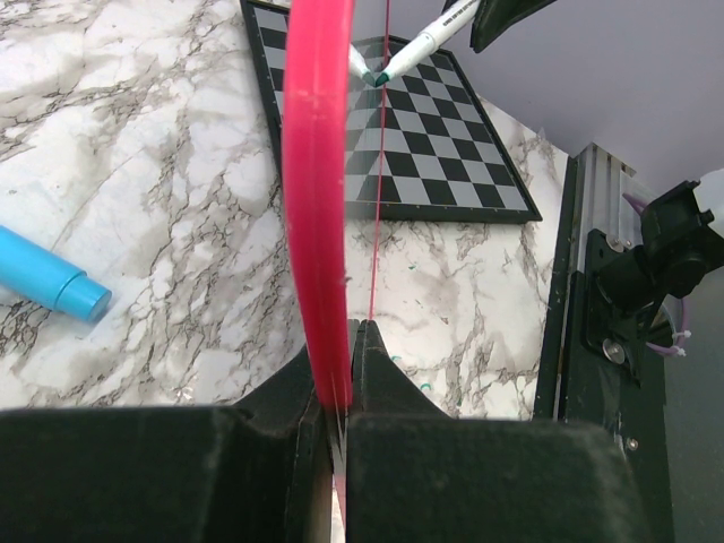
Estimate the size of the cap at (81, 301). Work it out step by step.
True span ≈ 2.4 cm
Edge pixels: (73, 315), (94, 282)
Span in the image = √((94 - 73)² + (315 - 282)²) = 39 px
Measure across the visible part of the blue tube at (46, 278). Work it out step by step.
True span ≈ 3.0 cm
Edge pixels: (35, 300), (58, 257)
Span in the image = √((58 - 35)² + (300 - 257)²) = 49 px
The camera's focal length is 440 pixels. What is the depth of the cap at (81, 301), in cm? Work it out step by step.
Distance = focal length × true span / span in the image = 440 × 2.4 / 39 = 27.1 cm
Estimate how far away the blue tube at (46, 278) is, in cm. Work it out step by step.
Distance = focal length × true span / span in the image = 440 × 3.0 / 49 = 26.9 cm
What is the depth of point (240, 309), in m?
0.34
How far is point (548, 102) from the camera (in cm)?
70.2
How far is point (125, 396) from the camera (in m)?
0.28
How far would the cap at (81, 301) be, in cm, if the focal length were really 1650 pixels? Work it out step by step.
Distance = focal length × true span / span in the image = 1650 × 2.4 / 39 = 101.5 cm
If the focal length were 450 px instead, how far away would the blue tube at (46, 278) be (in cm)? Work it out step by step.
Distance = focal length × true span / span in the image = 450 × 3.0 / 49 = 27.6 cm
